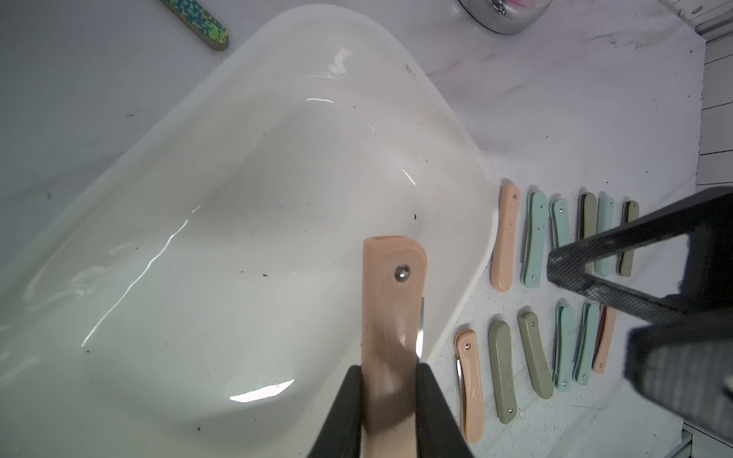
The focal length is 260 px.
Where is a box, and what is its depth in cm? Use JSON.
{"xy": [199, 237], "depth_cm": 14.9}
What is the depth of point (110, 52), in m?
0.133
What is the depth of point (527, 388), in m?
0.291
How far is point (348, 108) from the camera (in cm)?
18.4
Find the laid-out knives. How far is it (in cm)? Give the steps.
Location: (504, 237)
Edges: (499, 291), (510, 181)
Size in the image = √((510 − 499)² + (291 − 181)²) = 111 px
True size ≈ 10.2 cm
Distance = focal length × true size ÷ size in the image = 260 × 10.2 ÷ 111 = 23.9 cm
